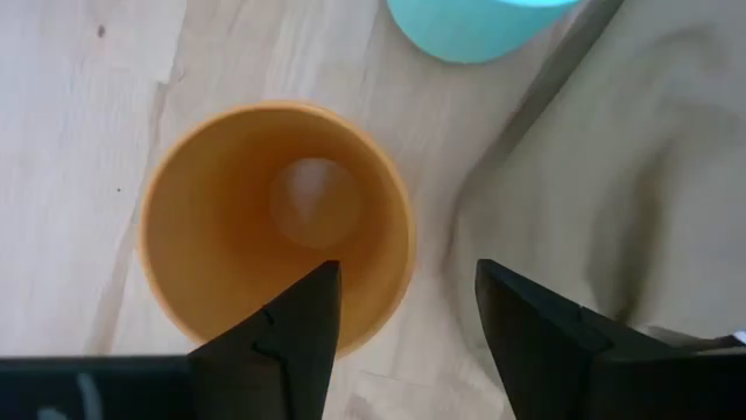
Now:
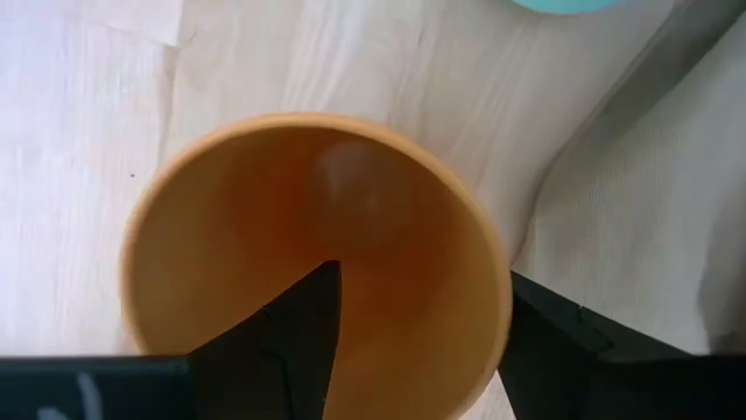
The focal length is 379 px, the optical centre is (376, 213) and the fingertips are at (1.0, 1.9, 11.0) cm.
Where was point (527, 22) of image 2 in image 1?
[441, 70]
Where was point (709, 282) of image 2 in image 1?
[593, 269]
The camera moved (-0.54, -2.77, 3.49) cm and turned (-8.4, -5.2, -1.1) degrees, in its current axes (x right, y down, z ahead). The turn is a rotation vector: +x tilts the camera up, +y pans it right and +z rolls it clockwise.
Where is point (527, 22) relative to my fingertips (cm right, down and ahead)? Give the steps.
In image 1: (441, 70)
Lens distortion: small
Without the rotation = (441, 70) rotated by (8.4, 5.2, 1.1) degrees = (487, 0)
Disparity in x = 487 - 527 = -40 px
Pixels from centre = 487 - 376 = 111 px
Depth = (focal length · move right - pixels from centre · move ahead) / disparity = (379 · (-0.54) - 111 · 3.49) / (-40) = (-204.66 - 387.39) / (-40) = -592.05 / (-40) = 14.8 cm
Right of the camera ≈ 6.0 cm
Down from the camera ≈ -7.6 cm
Offset = (right, down, depth) - fingertips = (6.0, -7.6, 14.8) - (1.0, 1.9, 11.0) = (5.0, -9.5, 3.8) cm
Is that point where the fingertips would close? no
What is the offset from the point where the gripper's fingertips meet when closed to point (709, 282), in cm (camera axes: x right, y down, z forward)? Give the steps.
In image 1: (593, 269)
Lens distortion: small
Without the rotation = (593, 269) rotated by (8.4, 5.2, 1.1) degrees = (638, 219)
Disparity in x = 638 - 709 = -71 px
Pixels from centre = 638 - 376 = 262 px
Depth = (focal length · move right - pixels from centre · move ahead) / disparity = (379 · (-0.54) - 262 · 3.49) / (-71) = (-204.66 - 914.38) / (-71) = -1119.04 / (-71) = 15.8 cm
Right of the camera ≈ 14.1 cm
Down from the camera ≈ 2.9 cm
Offset = (right, down, depth) - fingertips = (14.1, 2.9, 15.8) - (1.0, 1.9, 11.0) = (13.1, 1.0, 4.8) cm
Is that point where the fingertips would close? no
